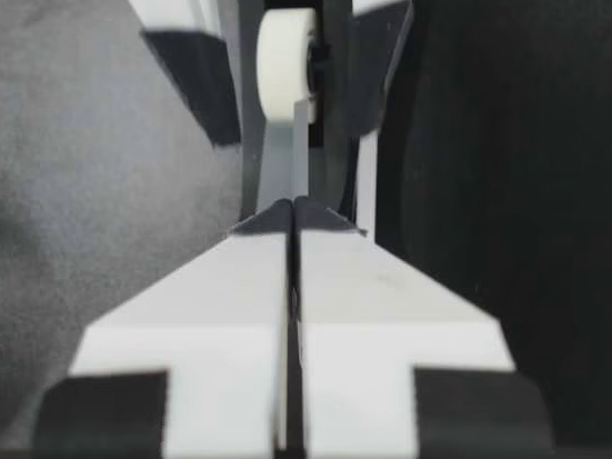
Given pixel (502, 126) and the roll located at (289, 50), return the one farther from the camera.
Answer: pixel (502, 126)
